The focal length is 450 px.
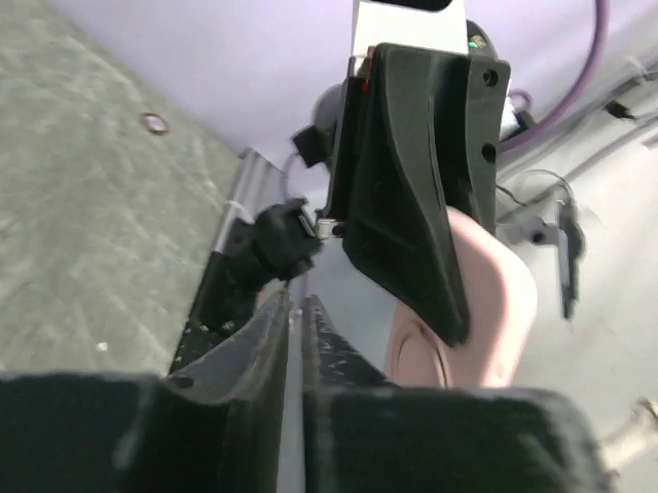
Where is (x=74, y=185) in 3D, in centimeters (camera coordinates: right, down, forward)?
(-28.7, -6.9, 48.8)

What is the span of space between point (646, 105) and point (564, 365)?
4.123 feet

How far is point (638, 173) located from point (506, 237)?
1.332ft

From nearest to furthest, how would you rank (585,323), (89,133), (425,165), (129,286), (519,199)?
(425,165) → (129,286) → (89,133) → (519,199) → (585,323)

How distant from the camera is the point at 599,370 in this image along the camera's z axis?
1640 mm

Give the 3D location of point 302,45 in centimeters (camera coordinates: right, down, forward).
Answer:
(-4.0, -30.4, 67.1)

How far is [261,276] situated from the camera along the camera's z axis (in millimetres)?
568

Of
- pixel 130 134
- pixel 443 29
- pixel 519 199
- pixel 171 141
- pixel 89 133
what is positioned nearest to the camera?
pixel 443 29

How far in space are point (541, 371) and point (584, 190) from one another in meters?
0.868

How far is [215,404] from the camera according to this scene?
41 millimetres

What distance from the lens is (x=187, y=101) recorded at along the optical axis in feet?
2.422

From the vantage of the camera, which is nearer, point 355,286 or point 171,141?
point 171,141

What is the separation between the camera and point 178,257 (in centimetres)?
55.0

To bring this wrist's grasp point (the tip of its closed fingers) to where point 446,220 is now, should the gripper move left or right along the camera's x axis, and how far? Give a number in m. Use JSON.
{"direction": "right", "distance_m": 0.056}

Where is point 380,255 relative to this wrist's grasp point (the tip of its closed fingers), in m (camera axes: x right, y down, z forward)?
(0.035, -0.014, 0.059)

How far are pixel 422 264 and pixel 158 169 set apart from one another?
51.8cm

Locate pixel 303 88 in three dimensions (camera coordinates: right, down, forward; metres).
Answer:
(-0.041, -0.255, 0.719)

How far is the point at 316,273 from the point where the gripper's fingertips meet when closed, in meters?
0.618

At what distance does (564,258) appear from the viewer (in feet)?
2.078

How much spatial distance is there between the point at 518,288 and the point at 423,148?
2.74 inches

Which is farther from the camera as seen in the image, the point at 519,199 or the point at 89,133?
the point at 519,199

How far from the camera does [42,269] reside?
1.364 feet

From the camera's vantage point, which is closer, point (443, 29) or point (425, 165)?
point (425, 165)

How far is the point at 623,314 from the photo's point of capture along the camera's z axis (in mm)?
1392

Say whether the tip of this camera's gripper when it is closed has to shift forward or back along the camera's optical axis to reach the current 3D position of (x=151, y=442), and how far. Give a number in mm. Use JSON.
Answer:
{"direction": "back", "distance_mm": 118}

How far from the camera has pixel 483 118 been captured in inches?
7.60

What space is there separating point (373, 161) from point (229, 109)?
612mm
